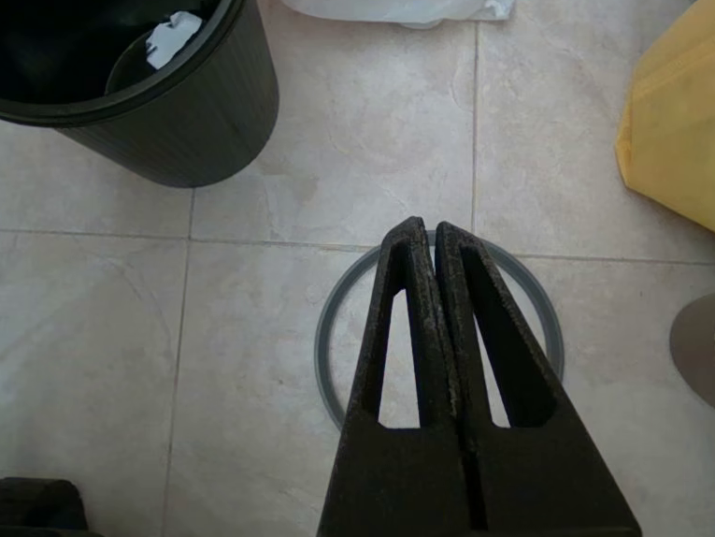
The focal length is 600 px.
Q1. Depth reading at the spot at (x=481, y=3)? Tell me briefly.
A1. It's 63.2 centimeters away.

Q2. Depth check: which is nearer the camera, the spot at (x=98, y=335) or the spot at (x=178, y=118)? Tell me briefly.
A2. The spot at (x=178, y=118) is closer.

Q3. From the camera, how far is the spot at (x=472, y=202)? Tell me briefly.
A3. It's 64.5 centimeters away.

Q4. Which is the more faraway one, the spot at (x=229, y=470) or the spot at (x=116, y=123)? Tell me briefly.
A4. My answer is the spot at (x=229, y=470).

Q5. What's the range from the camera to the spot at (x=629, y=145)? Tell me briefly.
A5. Its depth is about 62.3 centimeters.

